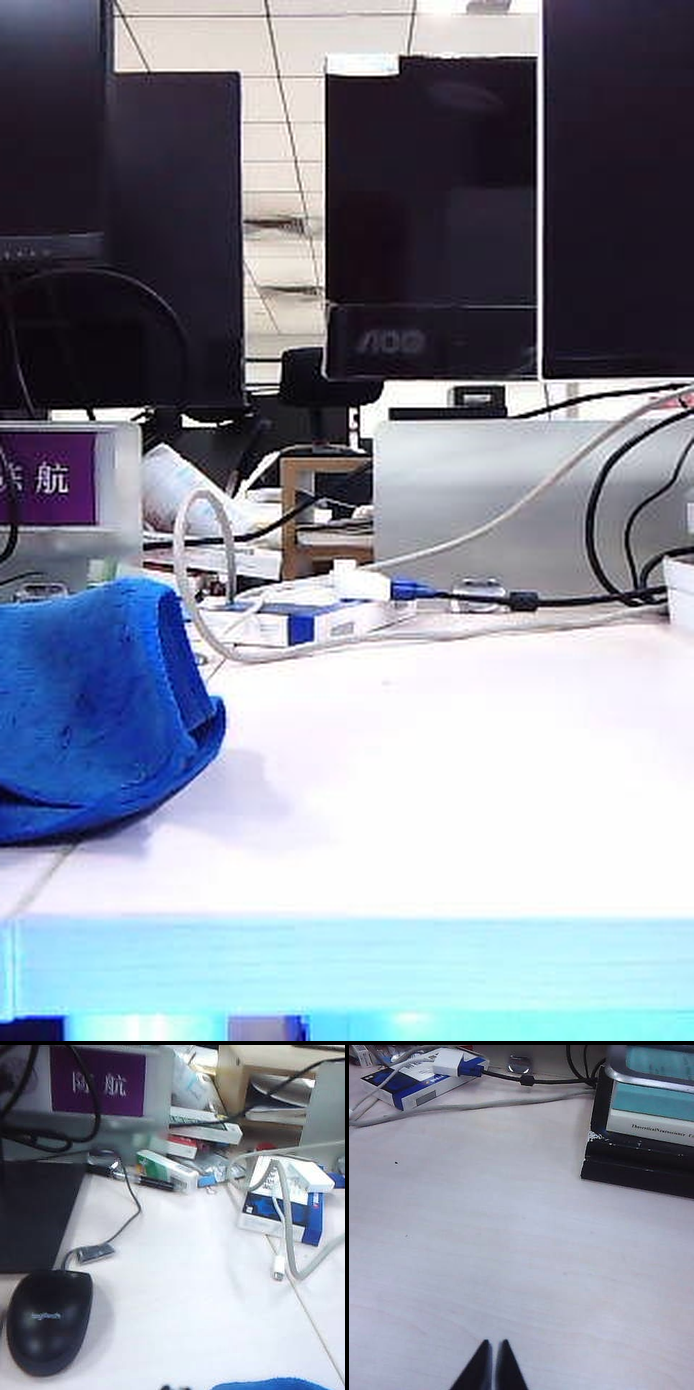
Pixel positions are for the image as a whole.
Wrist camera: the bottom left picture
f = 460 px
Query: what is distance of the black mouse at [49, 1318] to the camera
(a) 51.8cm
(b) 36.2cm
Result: b
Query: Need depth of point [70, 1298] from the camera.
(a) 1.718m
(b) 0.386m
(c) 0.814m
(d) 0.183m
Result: b
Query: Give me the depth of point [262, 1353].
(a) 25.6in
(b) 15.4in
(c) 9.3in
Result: b
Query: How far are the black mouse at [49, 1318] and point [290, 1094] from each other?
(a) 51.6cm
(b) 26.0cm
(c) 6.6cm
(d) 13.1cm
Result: a
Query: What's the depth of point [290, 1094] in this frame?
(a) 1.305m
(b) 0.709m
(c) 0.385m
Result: b
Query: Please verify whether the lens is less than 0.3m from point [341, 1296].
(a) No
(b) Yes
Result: a
